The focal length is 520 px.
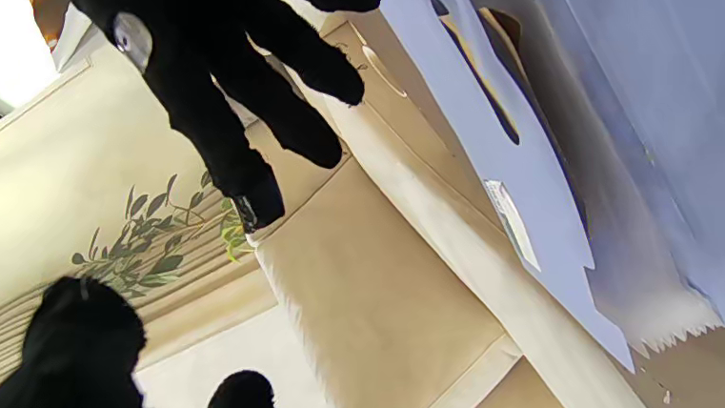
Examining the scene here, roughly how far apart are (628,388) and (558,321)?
0.09 m

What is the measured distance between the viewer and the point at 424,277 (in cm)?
64.7

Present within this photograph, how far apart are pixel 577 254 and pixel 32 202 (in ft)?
3.55

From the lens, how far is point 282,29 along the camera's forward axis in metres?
0.24

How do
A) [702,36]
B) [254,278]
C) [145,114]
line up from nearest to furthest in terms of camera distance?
[702,36] < [254,278] < [145,114]

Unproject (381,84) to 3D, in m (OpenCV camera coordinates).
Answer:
(0.030, -0.187, 0.848)

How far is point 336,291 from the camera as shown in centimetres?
67.4

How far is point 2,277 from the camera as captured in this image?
95.0 cm

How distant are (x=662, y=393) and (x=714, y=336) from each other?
0.536 feet

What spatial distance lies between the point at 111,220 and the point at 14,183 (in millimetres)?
296

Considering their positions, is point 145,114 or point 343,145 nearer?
point 343,145

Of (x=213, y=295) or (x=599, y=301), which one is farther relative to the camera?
(x=213, y=295)

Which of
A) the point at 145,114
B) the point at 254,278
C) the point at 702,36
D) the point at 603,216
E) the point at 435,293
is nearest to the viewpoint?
the point at 702,36

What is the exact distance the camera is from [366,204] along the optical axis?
762mm

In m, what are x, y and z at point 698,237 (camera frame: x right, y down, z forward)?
(0.131, 0.013, 0.202)

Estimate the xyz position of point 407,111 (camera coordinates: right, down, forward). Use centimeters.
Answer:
(6.8, -13.9, 81.3)

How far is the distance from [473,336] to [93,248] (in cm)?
71.3

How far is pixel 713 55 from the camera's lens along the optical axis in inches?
5.95

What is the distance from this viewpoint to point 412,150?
2.572ft

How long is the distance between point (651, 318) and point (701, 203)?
0.359 feet

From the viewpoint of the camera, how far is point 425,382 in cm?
55.2

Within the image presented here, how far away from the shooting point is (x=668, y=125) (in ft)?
0.61

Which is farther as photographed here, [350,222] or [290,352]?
[350,222]
